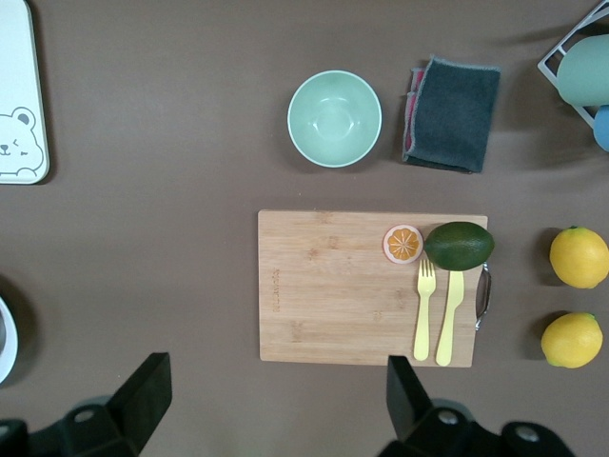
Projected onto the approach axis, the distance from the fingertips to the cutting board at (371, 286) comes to 0.384 m.
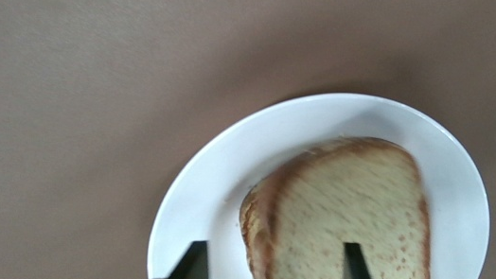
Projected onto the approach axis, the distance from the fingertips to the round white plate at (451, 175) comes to 0.077 m.
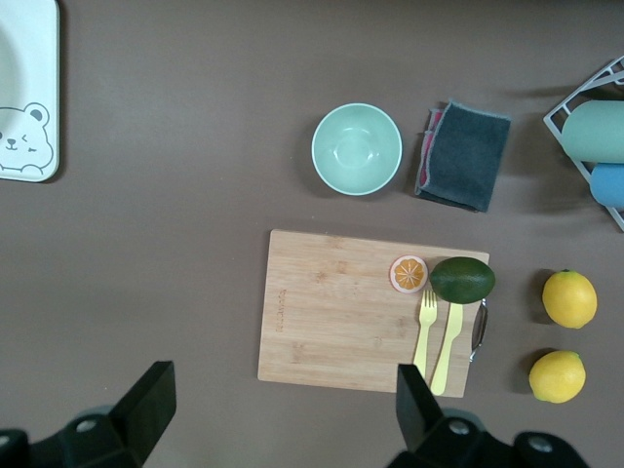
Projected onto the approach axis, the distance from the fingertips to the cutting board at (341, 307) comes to 0.406 m.
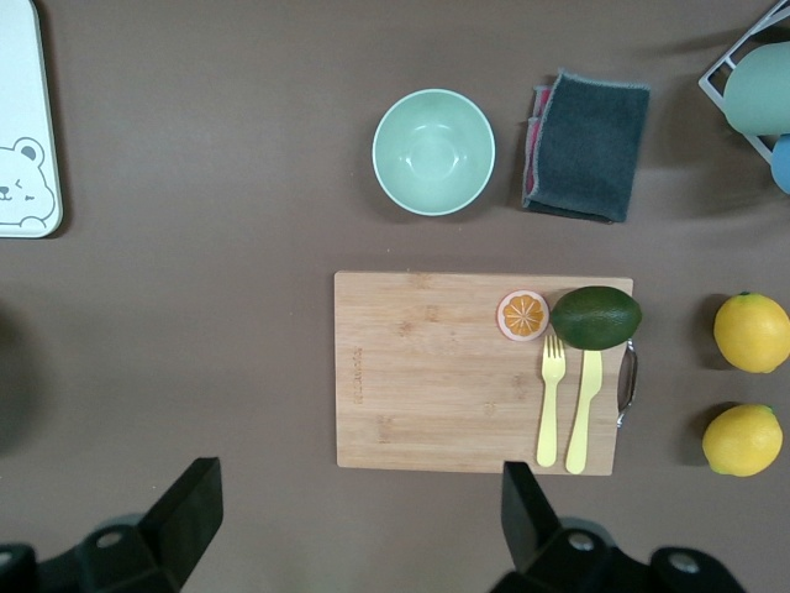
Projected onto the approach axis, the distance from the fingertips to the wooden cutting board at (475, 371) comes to 0.383 m.
